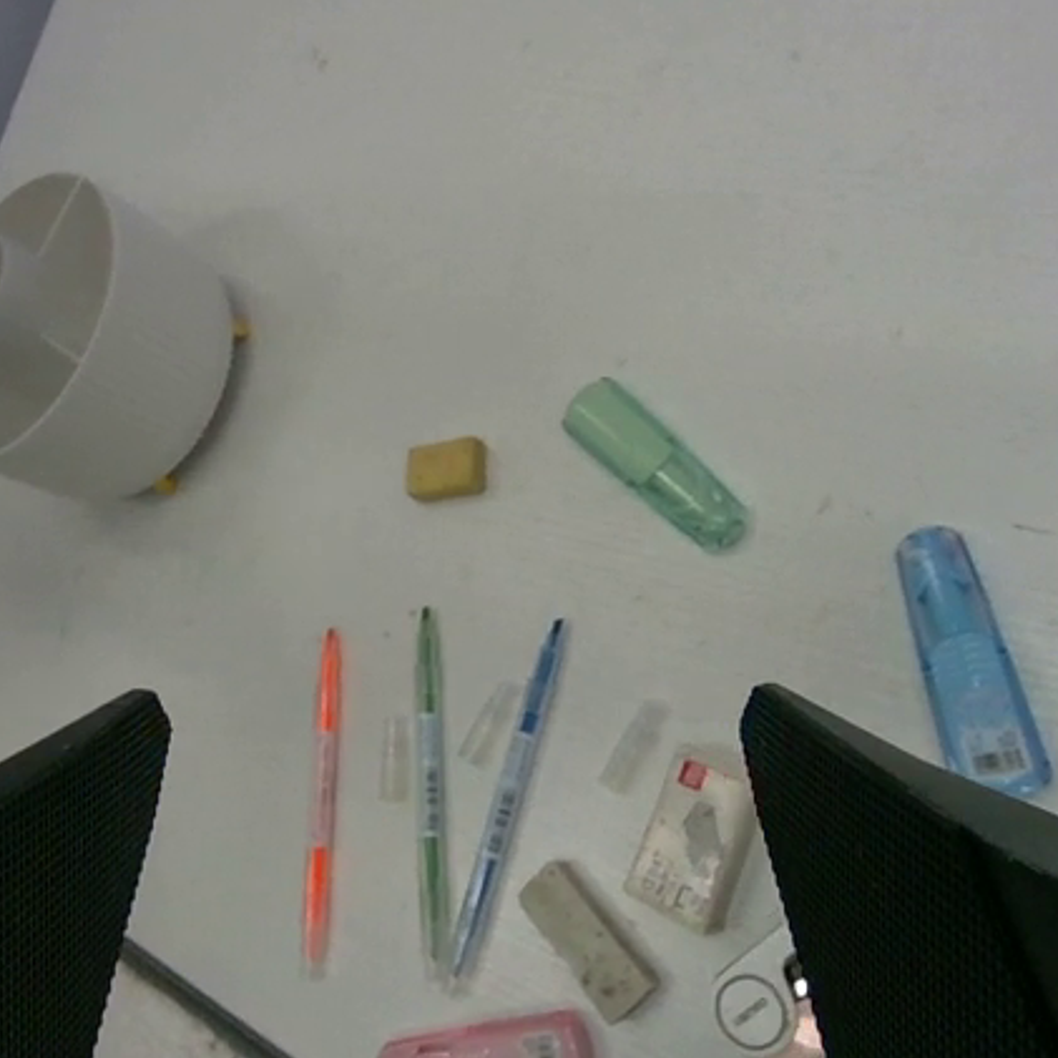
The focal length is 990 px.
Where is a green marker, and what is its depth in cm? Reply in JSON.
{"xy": [428, 654], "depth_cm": 40.6}
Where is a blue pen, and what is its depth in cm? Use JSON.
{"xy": [539, 692], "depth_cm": 37.4}
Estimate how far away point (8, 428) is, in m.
0.48
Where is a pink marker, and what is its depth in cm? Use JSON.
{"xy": [523, 1056], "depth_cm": 33.6}
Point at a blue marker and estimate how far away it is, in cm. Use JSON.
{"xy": [991, 745], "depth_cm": 28.3}
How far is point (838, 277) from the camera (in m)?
0.35
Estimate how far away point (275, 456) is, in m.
0.48
